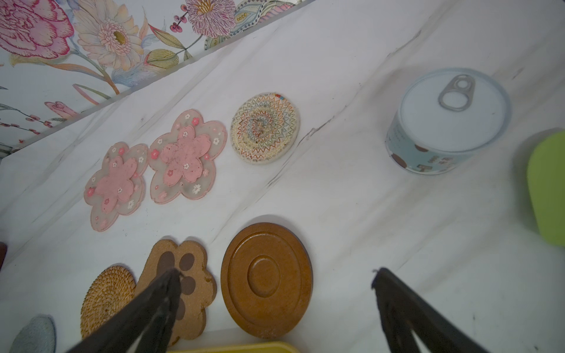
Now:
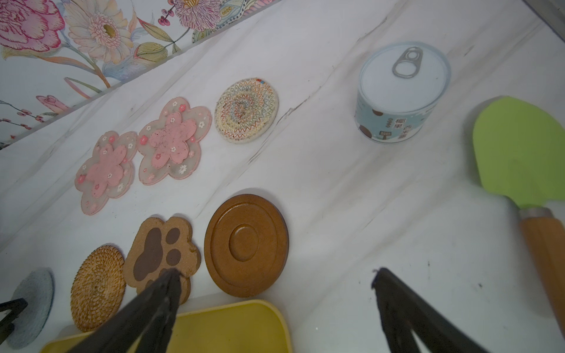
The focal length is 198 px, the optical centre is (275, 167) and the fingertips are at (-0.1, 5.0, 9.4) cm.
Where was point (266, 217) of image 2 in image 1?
[288, 250]
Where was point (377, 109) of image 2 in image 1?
[421, 145]
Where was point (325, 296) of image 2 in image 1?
[354, 343]
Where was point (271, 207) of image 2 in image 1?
[293, 239]
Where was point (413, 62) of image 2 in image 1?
[463, 93]
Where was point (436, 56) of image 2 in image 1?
[491, 87]
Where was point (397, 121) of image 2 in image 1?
[444, 158]
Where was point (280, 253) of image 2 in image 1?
[304, 291]
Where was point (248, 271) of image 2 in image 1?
[269, 309]
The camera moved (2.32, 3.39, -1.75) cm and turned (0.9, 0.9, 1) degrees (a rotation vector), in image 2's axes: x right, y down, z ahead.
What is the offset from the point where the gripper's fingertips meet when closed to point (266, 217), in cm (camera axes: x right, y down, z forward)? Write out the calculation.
Match in image 1: (288, 250)
Lens distortion: small
With the camera's turn undone = (288, 250) rotated by (-0.9, -0.9, -1) degrees = (286, 253)
Parallax in y = 253 - 217 = 36 px
Pixels from centre = 253 - 167 = 86 px
Depth = (focal length · move down - pixels from centre · move ahead) / parallax = (198 · 3.39 - 86 · (-1.75)) / 36 = (671.22 - (-150.5)) / 36 = 821.72 / 36 = 22.8 cm
Right of the camera ≈ -0.9 cm
Down from the camera ≈ 5.5 cm
Offset = (right, down, depth) - fingertips = (-0.9, 5.5, 22.8) - (-0.1, 5.0, 9.4) = (-0.8, 0.5, 13.4) cm
Between the fingers? no
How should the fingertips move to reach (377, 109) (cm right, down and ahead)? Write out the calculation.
Match in image 1: (421, 145)
Lens distortion: small
With the camera's turn undone = (421, 145) rotated by (-0.9, -0.9, -1) degrees = (416, 146)
Parallax in x = 416 - 377 = 39 px
Pixels from centre = 416 - 275 = 141 px
Depth = (focal length · move right - pixels from centre · move ahead) / parallax = (198 · 2.32 - 141 · (-1.75)) / 39 = (459.36 - (-246.75)) / 39 = 706.11 / 39 = 18.1 cm
Right of the camera ≈ 9.4 cm
Down from the camera ≈ -4.9 cm
Offset = (right, down, depth) - fingertips = (9.4, -4.9, 18.1) - (-0.1, 5.0, 9.4) = (9.5, -9.9, 8.7) cm
Between the fingers? no
